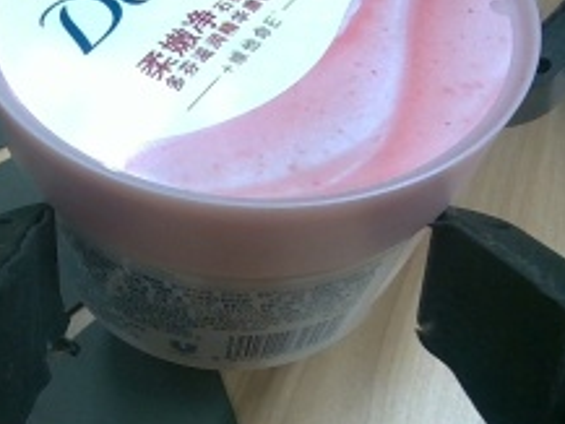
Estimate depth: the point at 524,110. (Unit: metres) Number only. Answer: 0.124
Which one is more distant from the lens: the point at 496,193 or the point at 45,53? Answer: point at 496,193
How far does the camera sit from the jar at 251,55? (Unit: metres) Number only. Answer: 0.080
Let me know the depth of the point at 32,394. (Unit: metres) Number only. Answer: 0.080
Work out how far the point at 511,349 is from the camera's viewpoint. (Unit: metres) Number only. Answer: 0.081
